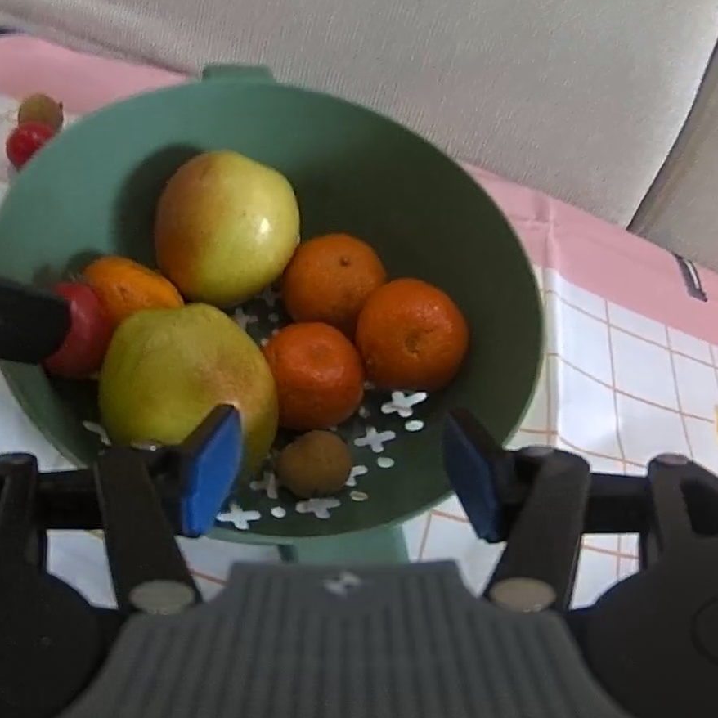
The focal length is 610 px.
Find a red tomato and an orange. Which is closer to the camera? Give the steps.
Red tomato: at (81, 354), depth ≈ 19.5 cm
Orange: at (317, 369), depth ≈ 22.4 cm
Compare the depths: 19.5 < 22.4
Answer: red tomato
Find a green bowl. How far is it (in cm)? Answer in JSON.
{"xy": [362, 177], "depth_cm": 27.6}
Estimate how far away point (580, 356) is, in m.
0.311
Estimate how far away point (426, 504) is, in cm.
15.2
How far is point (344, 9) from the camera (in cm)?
39.3
